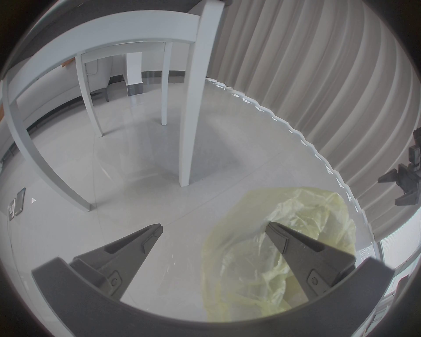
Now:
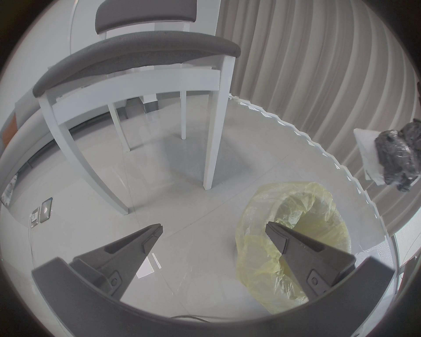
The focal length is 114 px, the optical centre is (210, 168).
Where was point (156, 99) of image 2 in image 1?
[141, 80]
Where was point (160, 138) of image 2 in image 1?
[138, 123]
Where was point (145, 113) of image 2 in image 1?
[128, 96]
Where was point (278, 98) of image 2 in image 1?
[274, 92]
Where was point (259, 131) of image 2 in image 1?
[251, 123]
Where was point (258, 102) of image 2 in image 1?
[253, 95]
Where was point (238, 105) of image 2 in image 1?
[231, 96]
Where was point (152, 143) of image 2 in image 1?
[127, 128]
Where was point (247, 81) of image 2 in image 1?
[243, 72]
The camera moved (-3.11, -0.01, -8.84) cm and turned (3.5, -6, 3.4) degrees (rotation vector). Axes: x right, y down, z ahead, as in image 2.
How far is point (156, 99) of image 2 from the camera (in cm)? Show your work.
Match in image 1: (141, 80)
Lens distortion: too large to triangulate
Depth by eye ≈ 90.6 cm
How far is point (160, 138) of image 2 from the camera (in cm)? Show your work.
Match in image 1: (138, 123)
Lens distortion: too large to triangulate
Depth by eye ≈ 66.4 cm
